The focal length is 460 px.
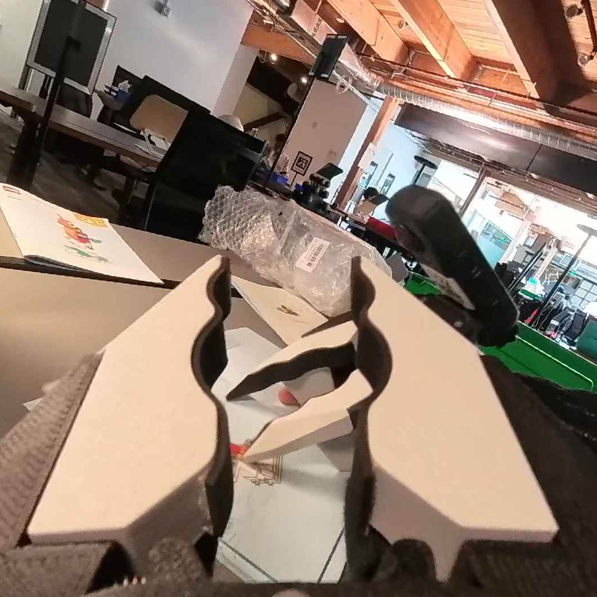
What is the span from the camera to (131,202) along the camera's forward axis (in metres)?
2.189

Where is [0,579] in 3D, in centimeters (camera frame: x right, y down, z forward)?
(-3.7, 3.5, 5.6)

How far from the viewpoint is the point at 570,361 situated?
0.671 meters

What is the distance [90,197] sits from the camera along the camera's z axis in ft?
12.187

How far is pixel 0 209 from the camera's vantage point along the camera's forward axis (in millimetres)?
443

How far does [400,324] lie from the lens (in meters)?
0.103

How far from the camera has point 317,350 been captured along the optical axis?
1.009ft

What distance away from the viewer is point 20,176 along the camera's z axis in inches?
86.17

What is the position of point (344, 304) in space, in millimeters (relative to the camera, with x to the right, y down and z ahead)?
(61, 10, 592)

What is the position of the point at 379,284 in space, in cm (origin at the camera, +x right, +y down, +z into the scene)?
(2.1, -0.3, 11.7)

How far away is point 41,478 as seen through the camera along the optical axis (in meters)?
0.068

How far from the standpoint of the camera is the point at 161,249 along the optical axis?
573 mm
